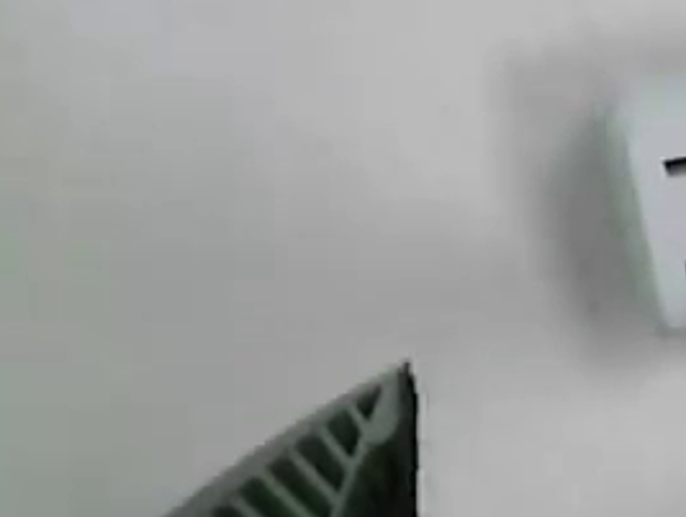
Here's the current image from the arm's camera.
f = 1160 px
Relative to the camera, point (16, 492) sits at a depth of 0.189 meters.
Between point (163, 335) and point (628, 52), the one that lies farther from the camera is point (163, 335).
Going straight from point (628, 52) to point (163, 335) covers 0.079 meters.
The camera is separated from point (335, 73) by 0.156 meters.
Point (666, 361) lies at a distance from point (88, 320) of about 0.084 meters.
The Euclidean distance from point (602, 482) to point (16, 492) measures 0.090 meters.
The estimated depth of point (88, 320) from the camera is 0.177 meters.
The distance between the lens and point (602, 482) is 0.164 meters.
